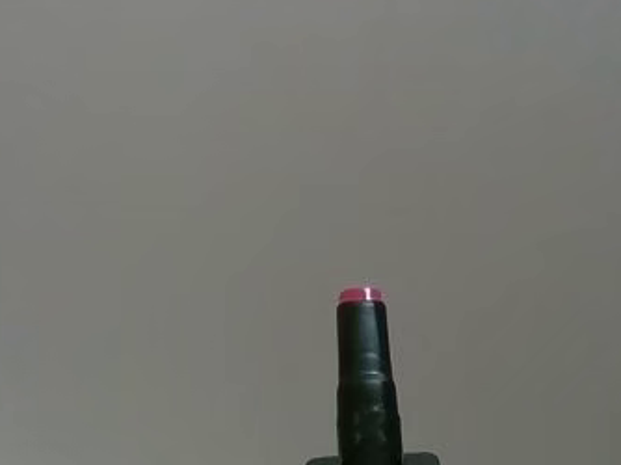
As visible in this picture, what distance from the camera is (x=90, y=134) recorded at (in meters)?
0.417

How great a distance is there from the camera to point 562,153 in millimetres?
316

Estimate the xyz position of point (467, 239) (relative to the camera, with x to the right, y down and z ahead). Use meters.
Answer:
(0.073, 0.003, 0.334)

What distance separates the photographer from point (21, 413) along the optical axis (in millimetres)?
446

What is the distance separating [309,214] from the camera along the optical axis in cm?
36.6

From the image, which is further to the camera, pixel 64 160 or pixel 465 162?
pixel 64 160

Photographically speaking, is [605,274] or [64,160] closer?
[605,274]

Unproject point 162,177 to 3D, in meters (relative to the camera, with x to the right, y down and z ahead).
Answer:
(-0.079, -0.029, 0.399)

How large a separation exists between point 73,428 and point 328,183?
8.44 inches

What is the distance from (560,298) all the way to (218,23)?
0.714ft

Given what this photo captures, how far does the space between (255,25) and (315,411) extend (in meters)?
0.197

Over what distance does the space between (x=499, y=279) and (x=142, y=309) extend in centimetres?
19.6

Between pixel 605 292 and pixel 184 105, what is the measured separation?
23.0cm

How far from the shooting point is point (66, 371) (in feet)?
1.416

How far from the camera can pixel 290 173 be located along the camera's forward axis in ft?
1.211

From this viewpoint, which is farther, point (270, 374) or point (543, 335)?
point (270, 374)

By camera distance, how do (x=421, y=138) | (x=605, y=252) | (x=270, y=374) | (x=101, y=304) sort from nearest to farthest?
1. (x=605, y=252)
2. (x=421, y=138)
3. (x=270, y=374)
4. (x=101, y=304)

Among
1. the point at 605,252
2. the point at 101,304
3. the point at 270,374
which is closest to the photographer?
the point at 605,252

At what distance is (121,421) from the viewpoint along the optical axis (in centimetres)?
41.7

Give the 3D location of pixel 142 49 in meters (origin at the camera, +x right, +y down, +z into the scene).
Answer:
(-0.089, -0.098, 0.401)

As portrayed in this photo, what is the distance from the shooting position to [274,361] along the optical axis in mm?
377

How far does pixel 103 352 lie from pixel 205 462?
0.086 m

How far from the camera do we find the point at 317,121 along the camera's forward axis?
362 mm
